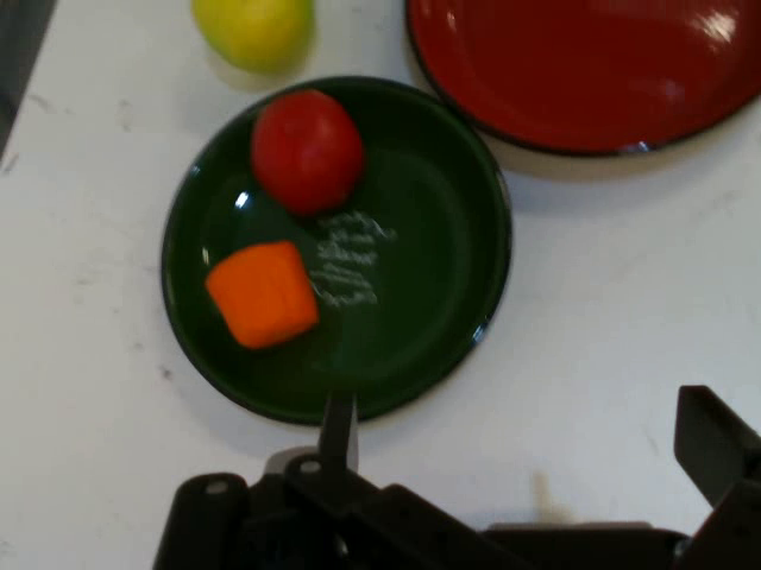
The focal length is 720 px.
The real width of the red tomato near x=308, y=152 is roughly 2.9 in.
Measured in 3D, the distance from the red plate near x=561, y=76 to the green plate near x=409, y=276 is 6.3 in.
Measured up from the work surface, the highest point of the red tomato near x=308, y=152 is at 2.4 in.
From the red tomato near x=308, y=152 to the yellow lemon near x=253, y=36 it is 3.8 in.
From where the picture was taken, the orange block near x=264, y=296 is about 16.2 in away.
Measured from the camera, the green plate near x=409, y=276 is 17.8 in away.
